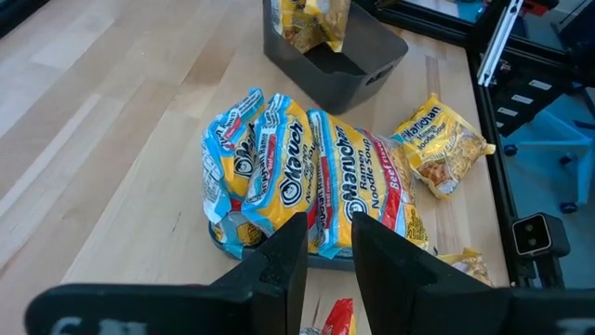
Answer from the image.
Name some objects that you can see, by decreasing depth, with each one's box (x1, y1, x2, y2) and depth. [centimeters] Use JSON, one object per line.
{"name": "ramen noodle packet", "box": [271, 0, 324, 53], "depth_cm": 46.1}
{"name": "ramen noodle packet", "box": [393, 94, 496, 198], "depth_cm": 40.8}
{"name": "dark gray plastic bin", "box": [263, 0, 408, 114], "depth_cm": 40.7}
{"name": "small black camera", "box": [512, 213, 570, 258], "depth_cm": 35.5}
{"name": "ramen noodle packet", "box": [308, 110, 429, 258], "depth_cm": 25.5}
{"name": "ramen noodle packet", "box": [202, 88, 264, 258], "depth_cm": 23.0}
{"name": "ramen noodle packet", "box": [242, 94, 319, 252], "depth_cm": 21.1}

